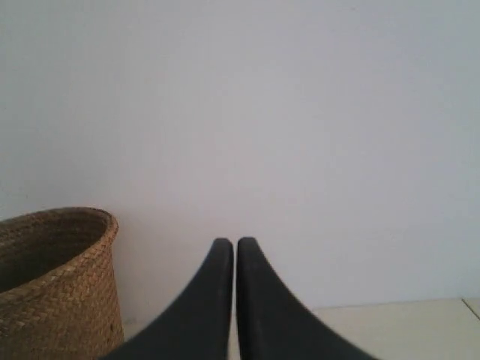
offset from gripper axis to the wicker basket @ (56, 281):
left: 200 mm, down: 197 mm
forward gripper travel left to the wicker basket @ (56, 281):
245 mm
